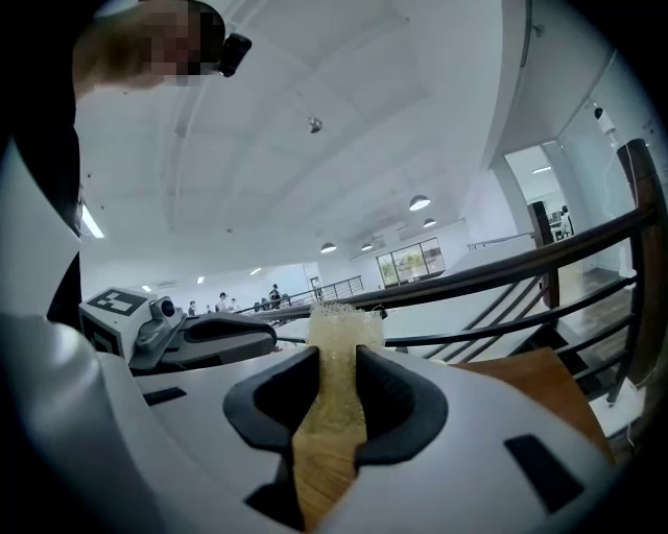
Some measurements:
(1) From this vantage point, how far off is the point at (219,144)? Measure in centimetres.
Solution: The point at (219,144) sits about 186.1 cm away.
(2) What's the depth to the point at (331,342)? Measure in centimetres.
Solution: Estimated at 10.9 cm.
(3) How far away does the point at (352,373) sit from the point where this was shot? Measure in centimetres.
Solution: Its depth is about 10.2 cm.
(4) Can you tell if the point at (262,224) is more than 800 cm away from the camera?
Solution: No.
